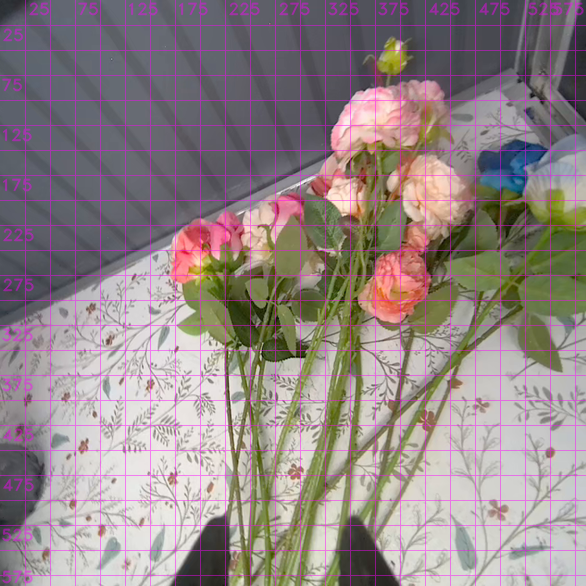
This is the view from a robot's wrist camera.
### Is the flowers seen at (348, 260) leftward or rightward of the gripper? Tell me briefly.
The flowers seen at (348, 260) lies to the gripper's right.

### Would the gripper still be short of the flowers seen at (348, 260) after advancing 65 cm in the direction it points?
Nope

